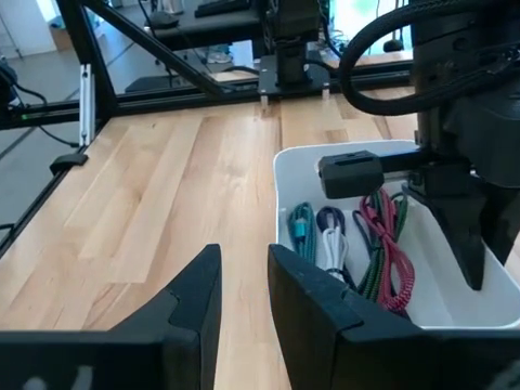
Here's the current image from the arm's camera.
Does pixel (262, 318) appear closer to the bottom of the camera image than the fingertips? yes
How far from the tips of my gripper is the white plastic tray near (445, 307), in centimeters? 23 cm
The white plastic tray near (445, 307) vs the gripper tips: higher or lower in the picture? lower
